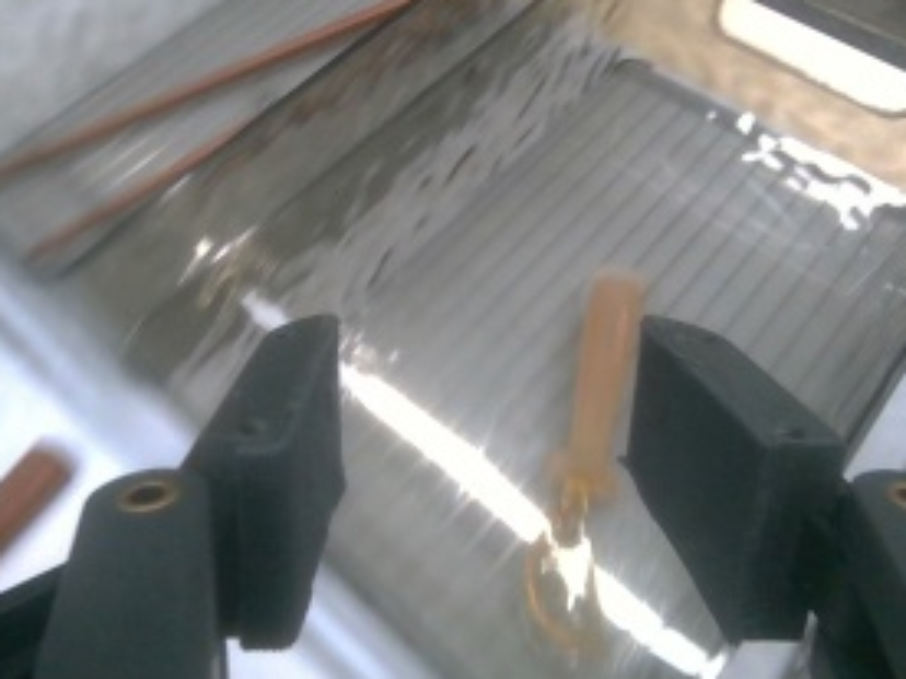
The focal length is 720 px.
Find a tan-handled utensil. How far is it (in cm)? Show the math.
Location: (559, 582)
Edge pixels: (559, 649), (603, 274)
Span in the image = √((603 - 559)² + (649 - 274)²) = 378 px
Real span ≈ 12.5 cm
Distance = focal length × real span / span in the image = 720 × 12.5 / 378 = 23.8 cm
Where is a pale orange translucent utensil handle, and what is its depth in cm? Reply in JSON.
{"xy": [585, 473], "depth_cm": 23.6}
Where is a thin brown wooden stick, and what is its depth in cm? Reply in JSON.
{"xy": [293, 47], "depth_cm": 33.8}
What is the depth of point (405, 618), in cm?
21.7
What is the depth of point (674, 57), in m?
0.317
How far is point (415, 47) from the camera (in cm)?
25.2
